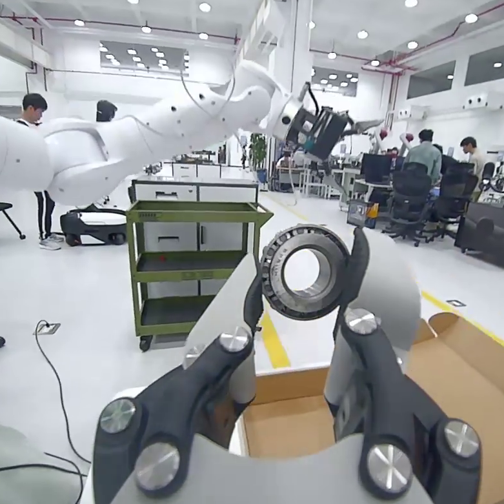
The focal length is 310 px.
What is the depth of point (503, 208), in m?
3.267
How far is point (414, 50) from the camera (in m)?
6.468
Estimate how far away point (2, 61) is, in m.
6.049
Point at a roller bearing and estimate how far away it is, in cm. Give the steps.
Pixel: (305, 308)
Endpoints: (291, 318), (311, 224)
Size in the image = sqrt((311 - 291)^2 + (318 - 224)^2) = 96 px
True size: about 4.0 cm
Distance = focal length * true size / size in the image = 310 * 4.0 / 96 = 12.9 cm
